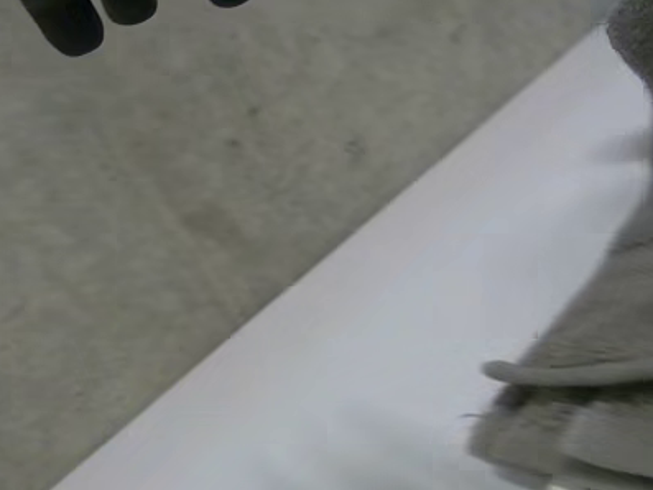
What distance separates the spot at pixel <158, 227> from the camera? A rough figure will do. 61 centimeters
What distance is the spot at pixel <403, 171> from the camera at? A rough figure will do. 74 centimeters
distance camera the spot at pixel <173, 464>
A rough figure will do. 46 centimeters
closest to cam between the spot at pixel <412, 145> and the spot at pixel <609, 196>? the spot at pixel <609, 196>
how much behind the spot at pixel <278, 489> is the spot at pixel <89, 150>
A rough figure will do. 23 centimeters
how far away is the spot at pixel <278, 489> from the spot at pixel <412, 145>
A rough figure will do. 48 centimeters
